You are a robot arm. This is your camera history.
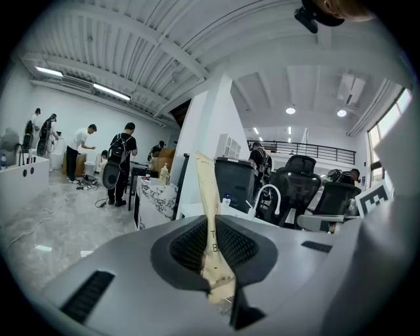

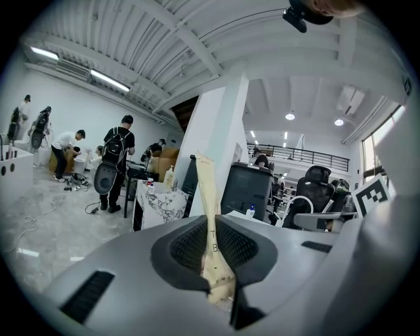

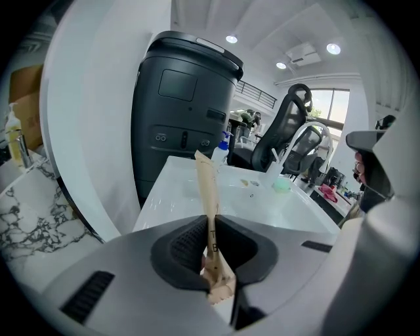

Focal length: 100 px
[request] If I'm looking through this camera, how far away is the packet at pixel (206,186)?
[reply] ~11.2 cm
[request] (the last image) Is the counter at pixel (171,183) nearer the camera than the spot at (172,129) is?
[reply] yes
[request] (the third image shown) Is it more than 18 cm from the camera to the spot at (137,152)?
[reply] yes
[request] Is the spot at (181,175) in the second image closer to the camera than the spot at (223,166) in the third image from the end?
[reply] no
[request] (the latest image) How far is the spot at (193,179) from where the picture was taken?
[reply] ~30.5 cm
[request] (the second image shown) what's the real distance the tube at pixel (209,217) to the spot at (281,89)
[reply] ~519.9 cm
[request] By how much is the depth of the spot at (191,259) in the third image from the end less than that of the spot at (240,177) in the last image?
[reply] 33.9 cm
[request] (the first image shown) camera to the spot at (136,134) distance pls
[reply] ~313.6 cm
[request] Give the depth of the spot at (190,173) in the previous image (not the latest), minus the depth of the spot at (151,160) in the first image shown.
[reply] -49.6 cm
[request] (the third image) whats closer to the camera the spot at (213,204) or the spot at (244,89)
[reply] the spot at (213,204)
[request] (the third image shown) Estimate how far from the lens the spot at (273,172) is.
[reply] ~39.1 cm
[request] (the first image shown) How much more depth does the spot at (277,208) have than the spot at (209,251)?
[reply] ~44.8 cm
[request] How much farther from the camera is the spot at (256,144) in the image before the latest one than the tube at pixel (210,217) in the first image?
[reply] 596.4 cm
